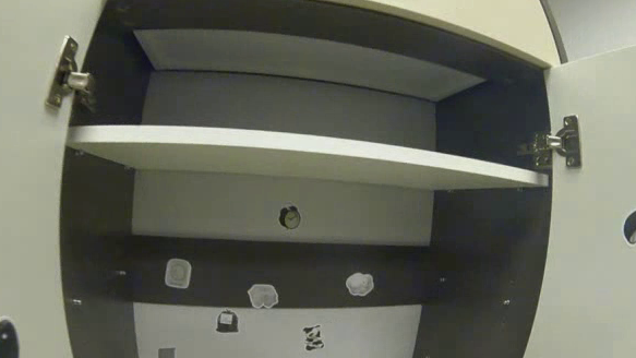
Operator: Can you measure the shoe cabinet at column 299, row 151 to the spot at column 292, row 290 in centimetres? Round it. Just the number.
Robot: 33
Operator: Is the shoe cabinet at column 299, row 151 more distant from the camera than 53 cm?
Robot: no
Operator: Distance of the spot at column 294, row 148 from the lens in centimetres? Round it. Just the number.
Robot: 32
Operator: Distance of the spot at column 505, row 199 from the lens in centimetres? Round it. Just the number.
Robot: 44
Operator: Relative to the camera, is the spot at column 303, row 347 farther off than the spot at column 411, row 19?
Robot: yes
